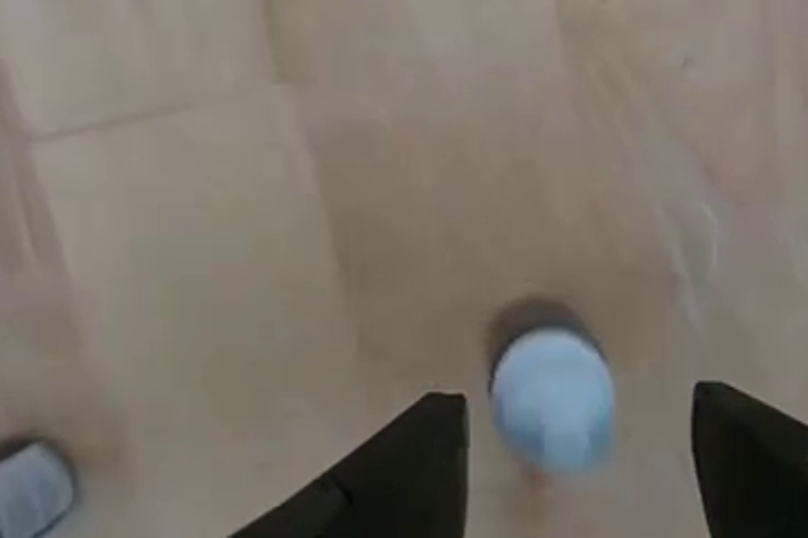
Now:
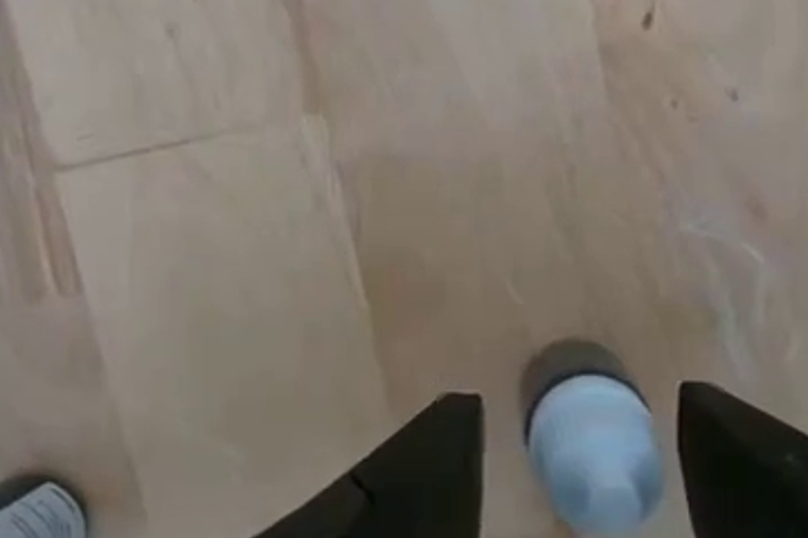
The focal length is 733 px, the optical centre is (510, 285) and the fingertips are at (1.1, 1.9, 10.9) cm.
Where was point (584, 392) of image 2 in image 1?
[545, 347]
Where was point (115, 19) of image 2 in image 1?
out of view
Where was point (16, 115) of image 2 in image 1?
out of view
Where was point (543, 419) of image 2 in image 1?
[505, 373]
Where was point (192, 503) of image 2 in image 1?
[179, 459]
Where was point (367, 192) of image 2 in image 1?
[337, 159]
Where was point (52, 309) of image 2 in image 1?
[32, 277]
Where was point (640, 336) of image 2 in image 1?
[600, 294]
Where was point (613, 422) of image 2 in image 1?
[571, 374]
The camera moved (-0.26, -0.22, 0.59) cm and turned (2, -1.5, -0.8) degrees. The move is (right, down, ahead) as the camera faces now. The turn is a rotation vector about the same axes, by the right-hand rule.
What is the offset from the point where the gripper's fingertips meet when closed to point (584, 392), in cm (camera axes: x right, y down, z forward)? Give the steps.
Match in image 1: (545, 347)
Lens distortion: small
With the camera's turn undone = (545, 347) rotated by (-2, 1.5, 0.8) degrees = (563, 374)
Parallax in x = 563 - 584 = -21 px
Pixels from centre = 563 - 510 = 53 px
Depth = (focal length * move right - pixels from centre * move ahead) / parallax = (733 * (-0.26) - 53 * 0.59) / (-21) = (-190.58 - 31.27) / (-21) = -221.85 / (-21) = 10.6 cm
Right of the camera = (x - centre x) * depth / focal length = (584 - 510) * 10.6 / 733 = 1.1 cm
Down from the camera = (y - centre y) * depth / focal length = (392 - 285) * 10.6 / 733 = 1.5 cm
Offset = (right, down, depth) - fingertips = (1.1, 1.5, 10.6) - (1.1, 1.9, 10.9) = (0.0, -0.4, -0.3) cm
Between the fingers? yes
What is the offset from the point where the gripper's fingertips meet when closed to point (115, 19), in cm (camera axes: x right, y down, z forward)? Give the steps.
Match in image 1: out of view, so can't triangulate
Depth by eye: about 12.1 cm
Right of the camera = (x - centre x) * depth / focal length = (115 - 510) * 12.1 / 733 = -6.5 cm
Down from the camera = (y - centre y) * depth / focal length = (19 - 285) * 12.1 / 733 = -4.4 cm
Offset = (right, down, depth) - fingertips = (-6.5, -4.4, 12.1) - (1.1, 1.9, 10.9) = (-7.6, -6.3, 1.2) cm
Between the fingers? no
